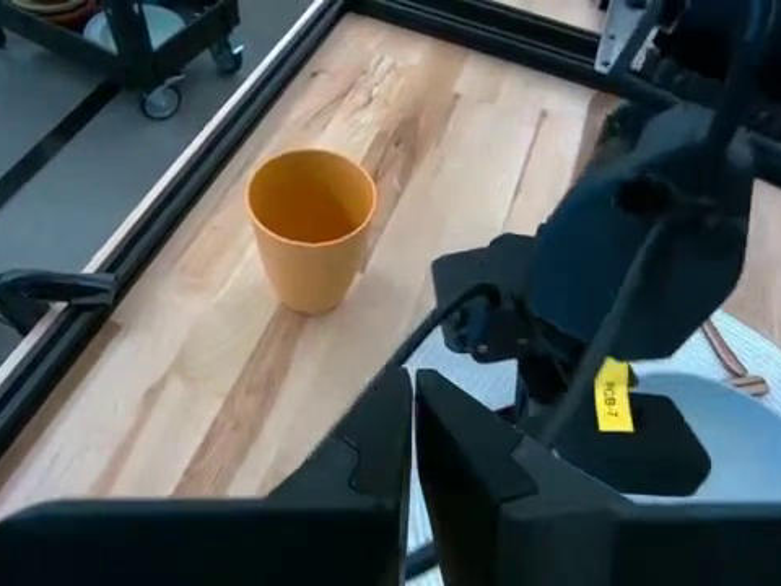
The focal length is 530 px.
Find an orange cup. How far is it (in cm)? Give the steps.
Location: (311, 188)
Opposite edges: (311, 150), (311, 313)
Size in pixels = 313 − 150 = 163 px
Real size ≈ 11.3 cm
Distance from the camera = focal length × real size / size in pixels = 530 × 11.3 / 163 = 36.7 cm
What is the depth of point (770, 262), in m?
0.459
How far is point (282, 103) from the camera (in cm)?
51.0
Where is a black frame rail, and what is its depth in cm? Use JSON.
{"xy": [495, 30], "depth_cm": 58.8}
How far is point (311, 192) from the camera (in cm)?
35.3
